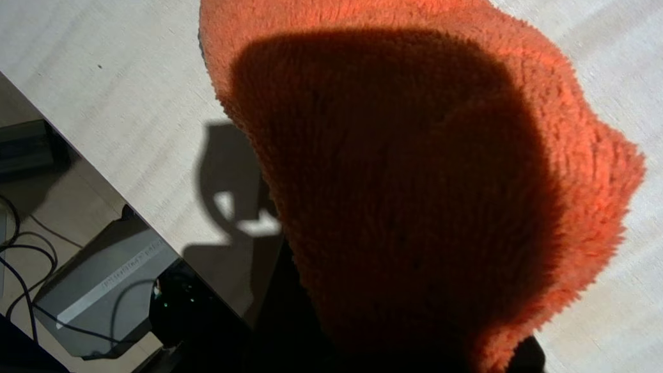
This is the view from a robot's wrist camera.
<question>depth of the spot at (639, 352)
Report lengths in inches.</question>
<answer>5.7in</answer>
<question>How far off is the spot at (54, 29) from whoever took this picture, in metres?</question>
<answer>0.145m</answer>
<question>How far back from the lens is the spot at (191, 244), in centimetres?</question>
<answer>15.0cm</answer>
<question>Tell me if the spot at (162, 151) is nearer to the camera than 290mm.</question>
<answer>yes</answer>
